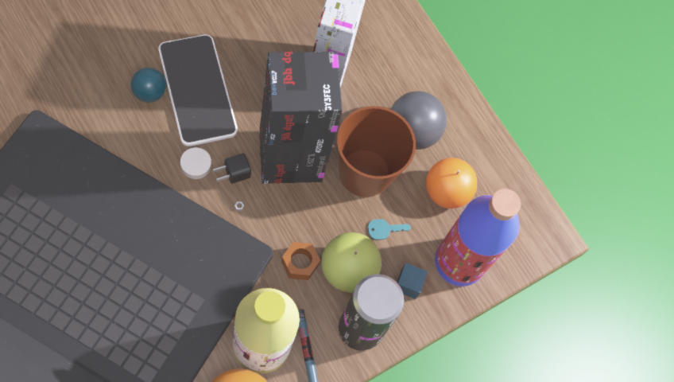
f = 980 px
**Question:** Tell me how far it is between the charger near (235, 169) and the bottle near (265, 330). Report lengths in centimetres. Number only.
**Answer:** 25.2

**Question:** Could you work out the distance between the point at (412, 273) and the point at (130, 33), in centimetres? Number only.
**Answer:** 46.6

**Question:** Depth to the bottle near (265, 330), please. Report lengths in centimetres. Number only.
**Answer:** 96.8

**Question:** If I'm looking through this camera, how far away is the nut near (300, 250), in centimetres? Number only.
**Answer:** 114.1

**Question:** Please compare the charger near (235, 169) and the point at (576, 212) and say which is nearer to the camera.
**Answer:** charger near (235, 169)

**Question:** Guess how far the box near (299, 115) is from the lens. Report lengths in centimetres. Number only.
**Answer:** 101.2

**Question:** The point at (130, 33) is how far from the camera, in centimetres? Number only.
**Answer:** 123.3

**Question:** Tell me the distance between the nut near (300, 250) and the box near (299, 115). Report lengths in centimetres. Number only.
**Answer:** 19.6

